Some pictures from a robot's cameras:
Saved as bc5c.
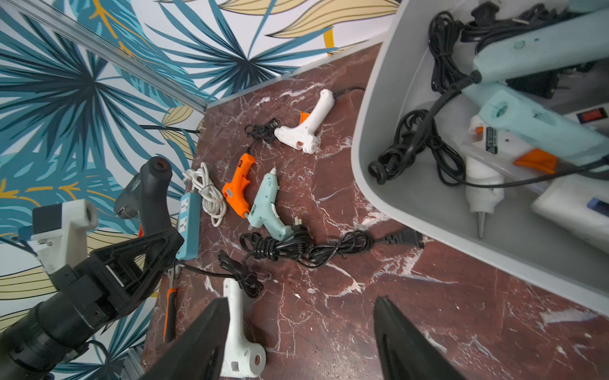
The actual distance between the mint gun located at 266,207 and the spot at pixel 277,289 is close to 13 centimeters.
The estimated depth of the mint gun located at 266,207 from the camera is 39 centimeters.
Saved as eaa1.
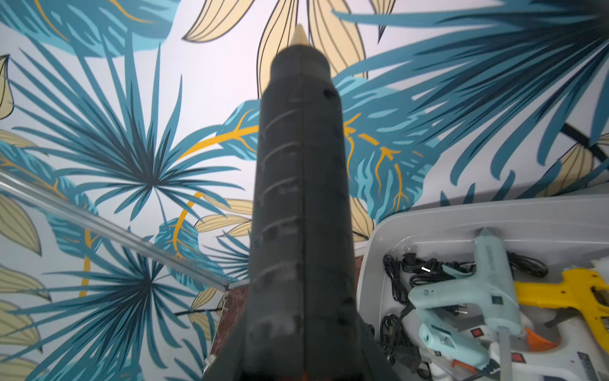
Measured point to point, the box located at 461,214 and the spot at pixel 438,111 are 20 centimeters apart.
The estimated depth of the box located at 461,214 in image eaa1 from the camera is 41 centimeters.
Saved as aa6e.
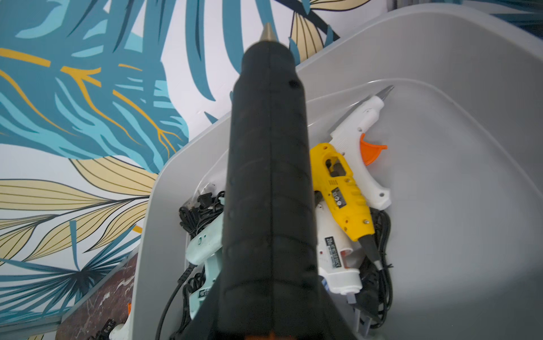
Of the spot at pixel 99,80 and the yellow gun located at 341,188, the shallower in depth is the yellow gun located at 341,188.
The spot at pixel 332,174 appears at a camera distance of 22 centimeters.
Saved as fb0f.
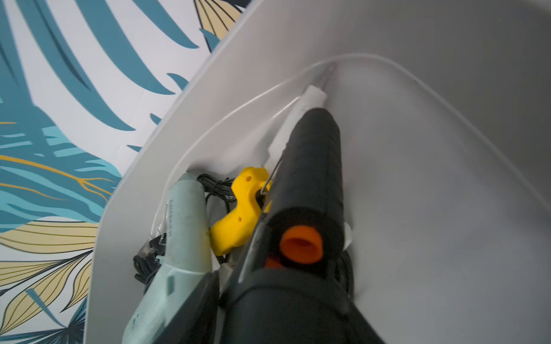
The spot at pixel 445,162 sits 13 centimeters from the camera.
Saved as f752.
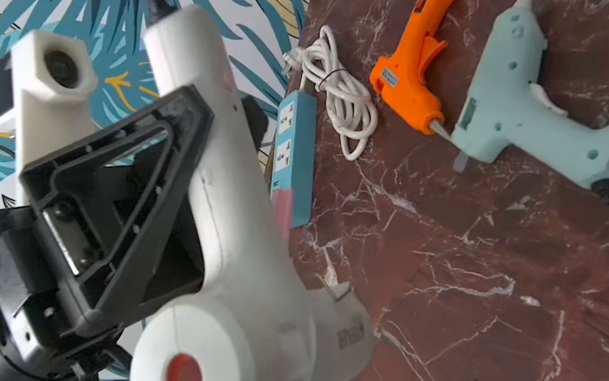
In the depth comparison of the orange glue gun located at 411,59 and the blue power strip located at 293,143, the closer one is the orange glue gun.
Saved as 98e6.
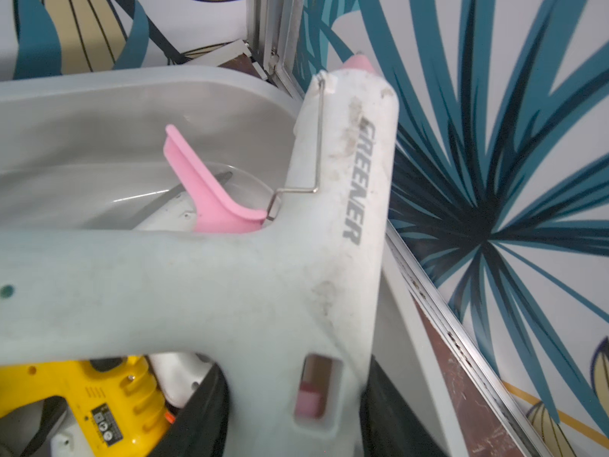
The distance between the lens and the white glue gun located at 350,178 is 9 centimeters.
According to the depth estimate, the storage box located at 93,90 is 12 centimeters from the camera.
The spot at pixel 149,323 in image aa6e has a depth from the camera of 27 centimeters.
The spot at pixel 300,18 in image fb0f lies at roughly 15 centimeters from the camera.
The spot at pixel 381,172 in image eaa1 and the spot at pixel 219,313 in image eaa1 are 84 centimeters apart.
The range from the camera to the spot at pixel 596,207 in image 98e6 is 14 centimeters.
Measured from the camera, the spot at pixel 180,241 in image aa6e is 35 centimeters away.
